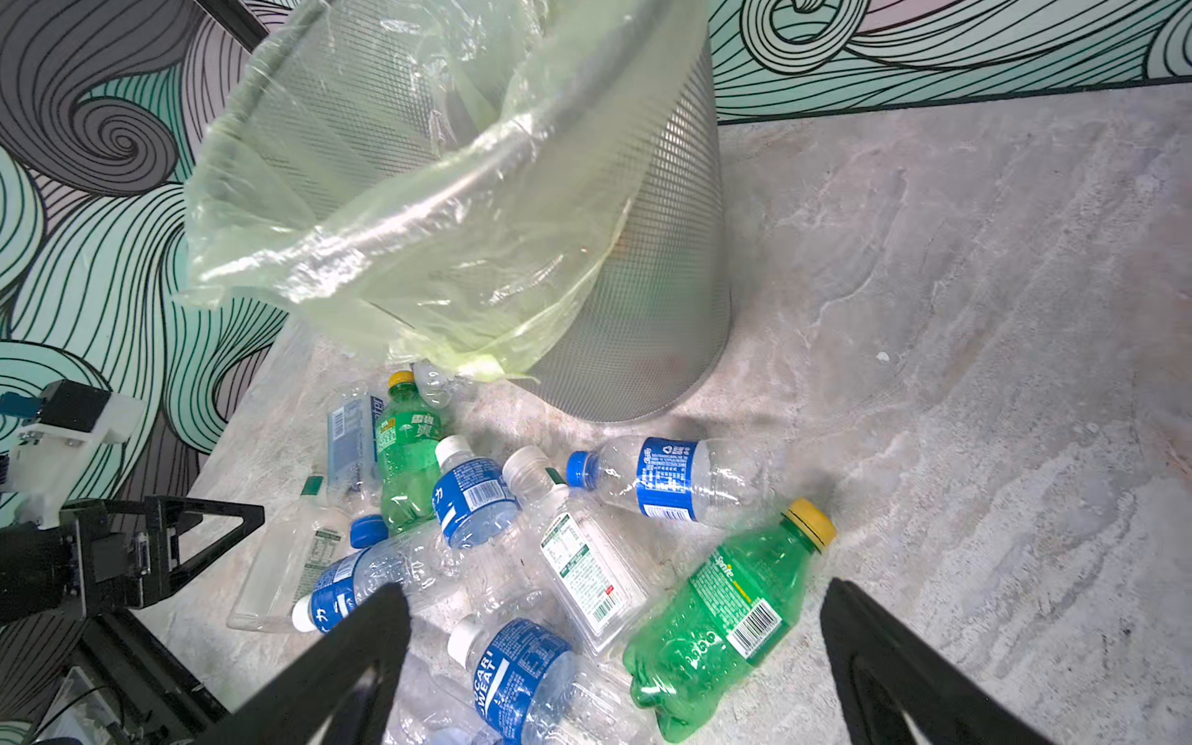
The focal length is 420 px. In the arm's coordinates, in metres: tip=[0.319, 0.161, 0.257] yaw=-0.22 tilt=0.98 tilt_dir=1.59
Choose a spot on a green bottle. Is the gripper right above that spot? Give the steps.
Green bottle: at (728, 619)
Spot straight below the gripper: (712, 597)
Gap right in the picture ≈ 0.007 m
Gap up in the picture ≈ -0.011 m
Picture right, in the arm's axes = (cos(yaw), sin(yaw)) = (cos(-0.22), sin(-0.22)) = (0.976, -0.218)
Picture up, in the arm's axes = (-sin(yaw), cos(yaw)) = (0.218, 0.976)
Move = gap right × picture right + gap up × picture up = 0.007 × (0.976, -0.218) + (-0.011) × (0.218, 0.976) = (0.004, -0.012) m
Goal = tip + move = (0.319, 0.161) + (0.004, -0.012) = (0.323, 0.149) m
Distance to move = √(0.004² + (-0.012)²) = 0.013 m
Lined up (within 0.02 m)? 0.013 < 0.02, so yes
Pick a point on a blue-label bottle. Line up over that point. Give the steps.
Blue-label bottle: at (516, 677)
Spot straight below the gripper: (712, 597)
Gap right in the picture ≈ -0.135 m
Gap up in the picture ≈ -0.044 m
Picture right, in the arm's axes = (cos(yaw), sin(yaw)) = (cos(-0.22), sin(-0.22)) = (0.976, -0.218)
Picture up, in the arm's axes = (-sin(yaw), cos(yaw)) = (0.218, 0.976)
Move = gap right × picture right + gap up × picture up = -0.135 × (0.976, -0.218) + (-0.044) × (0.218, 0.976) = (-0.141, -0.014) m
Goal = tip + move = (0.319, 0.161) + (-0.141, -0.014) = (0.178, 0.147) m
Distance to move = √((-0.141)² + (-0.014)²) = 0.142 m
Lined up already (within 0.02 m)? 0.142 ≥ 0.02, so no
